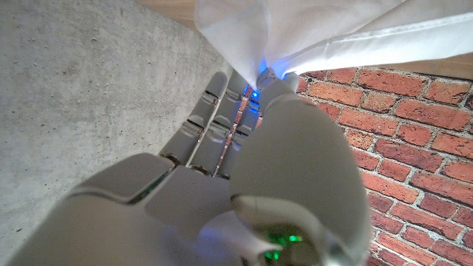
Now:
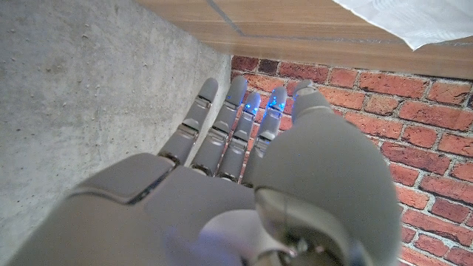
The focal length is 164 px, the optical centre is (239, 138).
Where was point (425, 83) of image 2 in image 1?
[423, 81]
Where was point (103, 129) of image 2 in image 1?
[112, 123]
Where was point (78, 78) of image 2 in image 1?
[90, 78]
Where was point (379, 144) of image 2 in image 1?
[374, 140]
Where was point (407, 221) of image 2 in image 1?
[396, 214]
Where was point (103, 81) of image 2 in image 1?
[111, 80]
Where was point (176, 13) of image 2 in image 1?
[177, 13]
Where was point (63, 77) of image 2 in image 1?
[76, 78]
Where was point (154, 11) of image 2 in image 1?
[157, 10]
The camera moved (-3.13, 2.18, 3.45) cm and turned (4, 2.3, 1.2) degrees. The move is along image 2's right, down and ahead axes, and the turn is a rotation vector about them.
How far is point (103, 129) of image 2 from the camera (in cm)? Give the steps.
Same point in image 1: (112, 123)
Lens distortion: small
Without the rotation = (112, 123) rotated by (-4, -2.3, -1.2) degrees = (101, 137)
Disparity in y = 137 - 129 = 8 px, too small to triangulate
Estimated depth ~ 42.9 cm
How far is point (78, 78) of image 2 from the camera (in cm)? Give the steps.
Same point in image 1: (90, 78)
Lens distortion: small
Without the rotation = (90, 78) rotated by (-4, -2.3, -1.2) degrees = (80, 92)
Disparity in y = 92 - 78 = 14 px
Pixels from centre = 92 - 138 = -46 px
Depth = (focal length * move down - pixels from centre * move ahead) / disparity = (164 * 2.18 - (-46) * 3.45) / 14 = (357.52 - (-158.7)) / 14 = 516.22 / 14 = 36.9 cm
